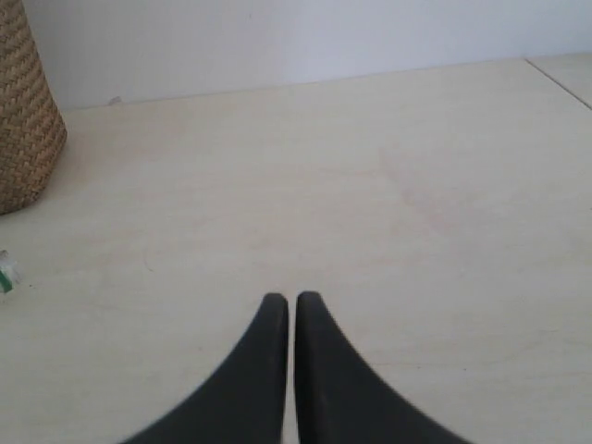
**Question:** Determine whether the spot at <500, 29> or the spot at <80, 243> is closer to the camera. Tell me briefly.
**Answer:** The spot at <80, 243> is in front.

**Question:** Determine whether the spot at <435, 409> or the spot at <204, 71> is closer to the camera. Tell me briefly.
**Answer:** The spot at <435, 409> is in front.

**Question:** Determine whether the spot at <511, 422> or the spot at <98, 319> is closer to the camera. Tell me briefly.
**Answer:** The spot at <511, 422> is in front.

